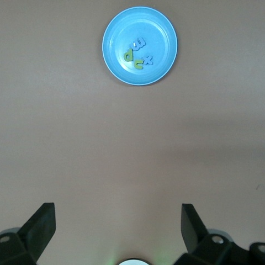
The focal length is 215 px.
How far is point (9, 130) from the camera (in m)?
0.656
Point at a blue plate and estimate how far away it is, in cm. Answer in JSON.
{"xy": [118, 32], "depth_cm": 57.6}
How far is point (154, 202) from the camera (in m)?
0.670
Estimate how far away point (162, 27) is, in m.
0.565
